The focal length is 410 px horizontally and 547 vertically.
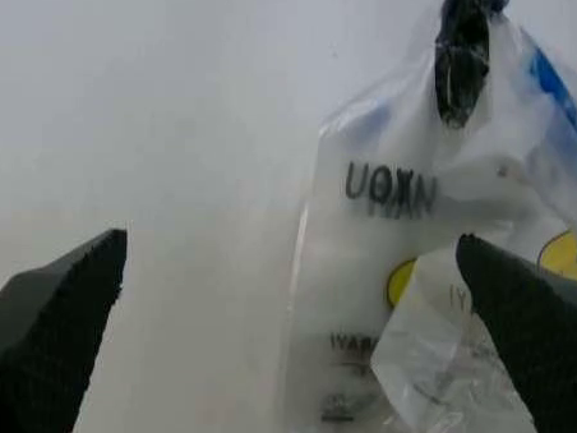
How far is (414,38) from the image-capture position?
0.495m

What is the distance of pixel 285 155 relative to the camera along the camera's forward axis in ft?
1.632

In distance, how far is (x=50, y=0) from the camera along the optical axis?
0.439 m

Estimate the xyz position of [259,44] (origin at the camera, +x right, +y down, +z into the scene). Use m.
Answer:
(-0.033, -0.146, 0.474)

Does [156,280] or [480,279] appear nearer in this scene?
[480,279]

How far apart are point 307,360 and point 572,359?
397 millimetres

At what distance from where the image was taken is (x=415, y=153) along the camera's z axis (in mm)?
476

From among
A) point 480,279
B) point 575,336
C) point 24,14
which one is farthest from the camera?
point 24,14

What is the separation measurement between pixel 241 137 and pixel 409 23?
0.213m

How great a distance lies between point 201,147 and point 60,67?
0.557ft

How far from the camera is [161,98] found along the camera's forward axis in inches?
18.50

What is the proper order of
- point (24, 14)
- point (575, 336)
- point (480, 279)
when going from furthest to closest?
point (24, 14) > point (480, 279) > point (575, 336)

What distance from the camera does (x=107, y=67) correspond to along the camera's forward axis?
1.501 ft

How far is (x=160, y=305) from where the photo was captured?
50.8cm

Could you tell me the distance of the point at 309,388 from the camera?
1.550ft

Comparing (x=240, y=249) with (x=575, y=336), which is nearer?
(x=575, y=336)

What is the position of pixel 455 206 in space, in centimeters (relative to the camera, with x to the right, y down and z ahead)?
(19.1, -0.8, 49.5)

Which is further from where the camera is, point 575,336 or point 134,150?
point 134,150

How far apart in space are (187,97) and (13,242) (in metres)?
0.249

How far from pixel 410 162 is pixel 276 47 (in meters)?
0.179

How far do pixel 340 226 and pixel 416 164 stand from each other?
100 millimetres

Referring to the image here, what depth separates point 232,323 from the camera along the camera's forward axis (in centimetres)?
52.2

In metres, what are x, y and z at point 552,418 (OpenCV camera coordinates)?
(0.056, 0.032, 0.092)
